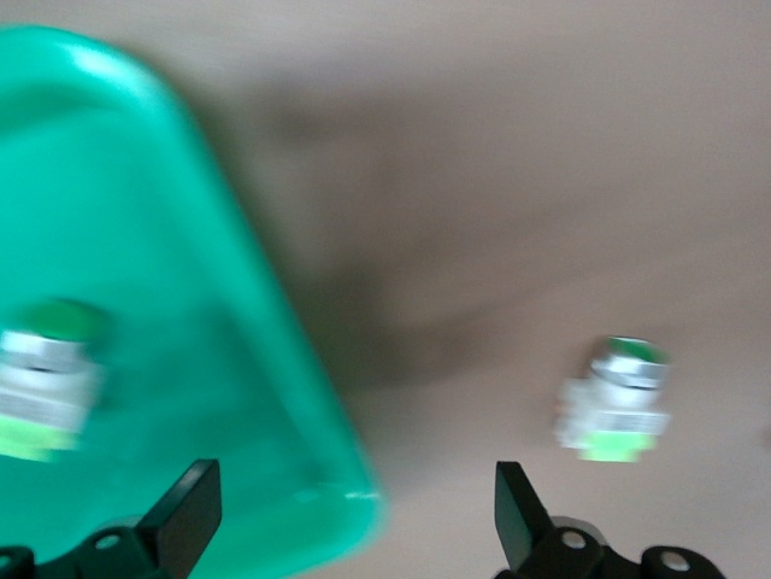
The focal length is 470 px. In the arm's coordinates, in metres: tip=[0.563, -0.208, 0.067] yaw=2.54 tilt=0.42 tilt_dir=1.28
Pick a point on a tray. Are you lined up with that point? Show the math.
Tray: at (180, 276)
Spot straight below the gripper: (346, 350)
Error right in the picture ≈ -0.069 m
Error up in the picture ≈ 0.046 m
Picture right, in the arm's axes = (cos(yaw), sin(yaw)) = (cos(2.54), sin(2.54)) = (-0.824, 0.566)
Picture up, in the arm's axes = (-sin(yaw), cos(yaw)) = (-0.566, -0.824)
Move = error right × picture right + error up × picture up = -0.069 × (-0.824, 0.566) + 0.046 × (-0.566, -0.824) = (0.031, -0.077) m
New position = tip + move = (0.563, -0.208) + (0.031, -0.077) = (0.594, -0.285) m
Length of the move = √(0.031² + (-0.077)²) = 0.083 m
Lined up (within 0.02 m)? 0.083 ≥ 0.02, so no
